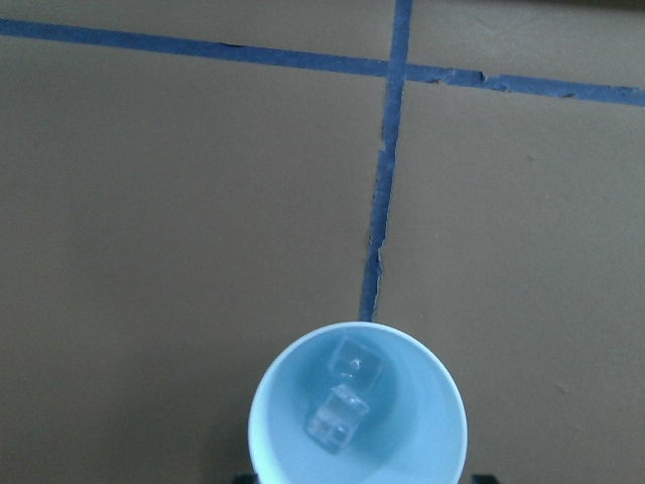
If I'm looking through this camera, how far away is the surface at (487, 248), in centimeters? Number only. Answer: 25.3
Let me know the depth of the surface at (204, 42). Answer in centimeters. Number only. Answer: 26.8
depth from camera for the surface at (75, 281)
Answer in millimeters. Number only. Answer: 255
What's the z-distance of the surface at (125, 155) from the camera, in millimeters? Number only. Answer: 262
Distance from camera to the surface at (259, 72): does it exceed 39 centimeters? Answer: No
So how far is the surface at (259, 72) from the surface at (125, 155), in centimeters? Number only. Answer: 8.9
